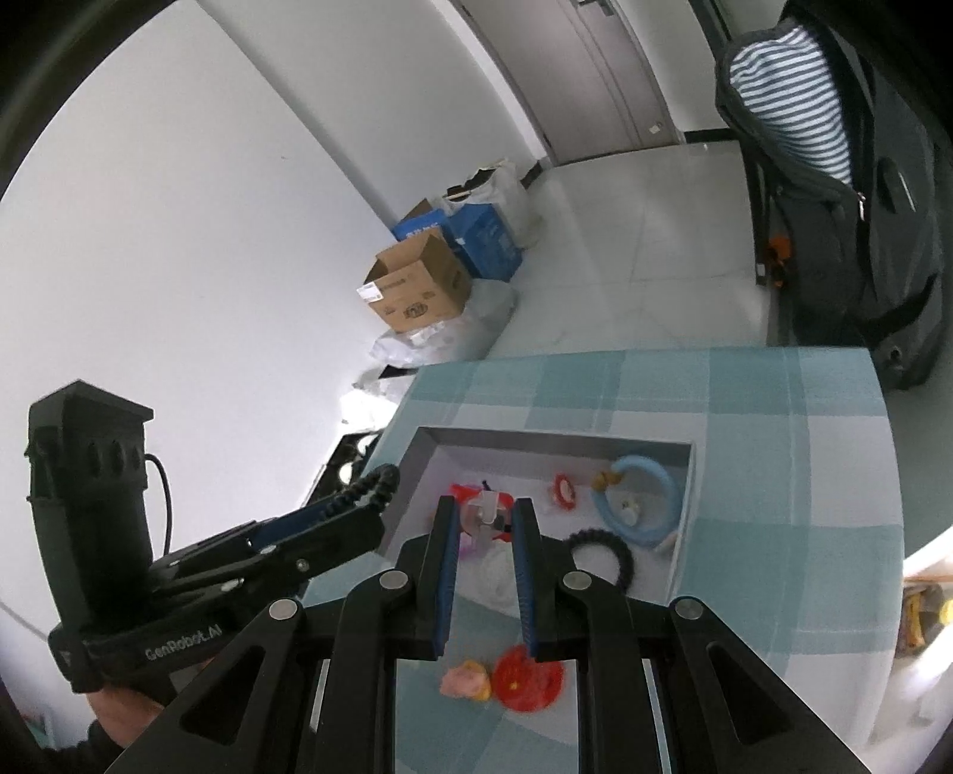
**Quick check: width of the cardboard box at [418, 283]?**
The cardboard box at [418, 283]: about 0.305 m.

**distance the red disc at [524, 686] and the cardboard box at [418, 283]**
~0.979 m

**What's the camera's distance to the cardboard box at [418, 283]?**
0.970 m from the camera.

